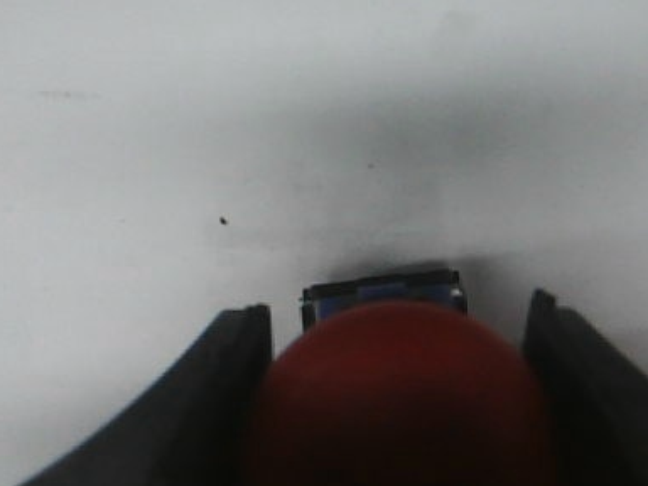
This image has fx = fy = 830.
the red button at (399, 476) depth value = 0.096 meters
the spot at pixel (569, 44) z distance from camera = 0.175 meters
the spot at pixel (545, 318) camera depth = 0.113 meters
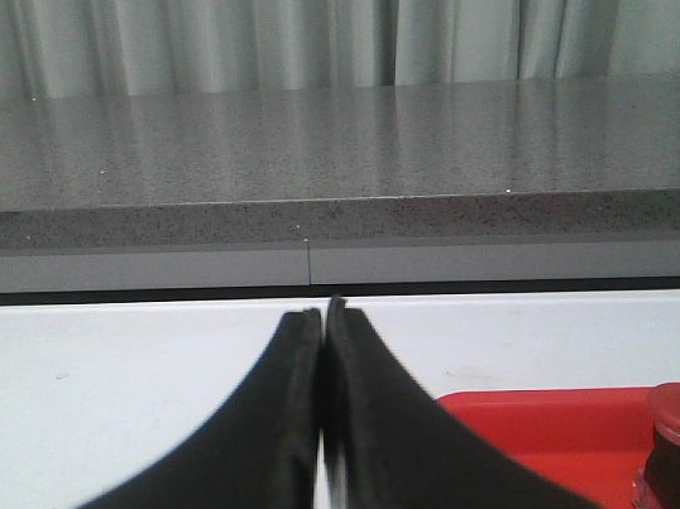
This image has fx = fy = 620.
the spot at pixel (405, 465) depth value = 0.069 meters
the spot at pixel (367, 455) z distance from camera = 0.072 meters
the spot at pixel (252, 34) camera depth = 1.088 meters
